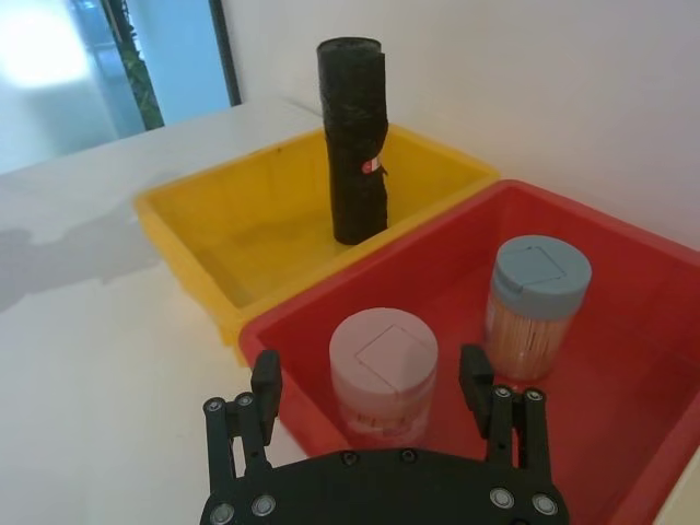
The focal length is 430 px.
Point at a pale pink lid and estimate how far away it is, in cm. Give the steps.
Position in the image: (383, 347)
Endpoints: (383, 308), (383, 416)
Size in the image = 416 - 308 = 108 px
Real size: about 5.1 cm
Depth = focal length * real size / size in the image = 430 * 5.1 / 108 = 20.3 cm
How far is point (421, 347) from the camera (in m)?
0.197
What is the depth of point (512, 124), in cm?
38.3
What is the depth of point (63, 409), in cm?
27.8
